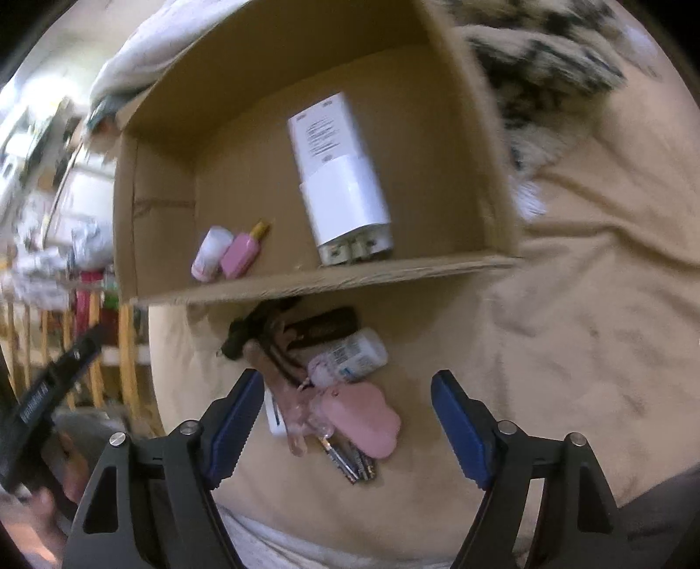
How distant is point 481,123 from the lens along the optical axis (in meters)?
0.061

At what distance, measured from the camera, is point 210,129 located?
0.222 meters

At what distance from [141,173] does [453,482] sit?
37.4 centimetres

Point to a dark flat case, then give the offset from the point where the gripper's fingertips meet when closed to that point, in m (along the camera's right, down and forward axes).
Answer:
(324, 326), offset (-0.018, -0.021, 0.057)

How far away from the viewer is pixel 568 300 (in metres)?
0.117

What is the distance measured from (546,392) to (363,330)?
120 millimetres

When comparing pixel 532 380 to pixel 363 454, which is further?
pixel 363 454

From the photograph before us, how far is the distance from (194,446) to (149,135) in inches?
11.82

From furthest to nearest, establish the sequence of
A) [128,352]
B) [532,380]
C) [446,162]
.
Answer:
[128,352]
[446,162]
[532,380]

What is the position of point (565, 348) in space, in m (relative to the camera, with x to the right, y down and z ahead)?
(0.125, 0.026, 0.116)

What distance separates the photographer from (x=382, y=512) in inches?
5.97

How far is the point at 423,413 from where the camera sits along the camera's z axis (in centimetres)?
15.2

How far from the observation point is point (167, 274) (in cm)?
22.8

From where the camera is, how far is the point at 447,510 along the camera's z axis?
0.133 meters

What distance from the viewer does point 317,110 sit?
0.514 feet

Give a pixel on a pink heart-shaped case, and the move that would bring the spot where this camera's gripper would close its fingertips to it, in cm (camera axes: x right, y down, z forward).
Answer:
[363, 420], offset (0.8, 3.3, 2.0)

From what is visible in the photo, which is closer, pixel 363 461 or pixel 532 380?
pixel 532 380

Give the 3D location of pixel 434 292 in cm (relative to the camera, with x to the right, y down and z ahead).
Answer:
(5.2, -0.7, 15.8)

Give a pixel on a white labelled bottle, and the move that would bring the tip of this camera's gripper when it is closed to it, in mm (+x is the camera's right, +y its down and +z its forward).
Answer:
(357, 355), offset (4, -6, 28)

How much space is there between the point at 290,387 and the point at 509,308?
0.472 ft
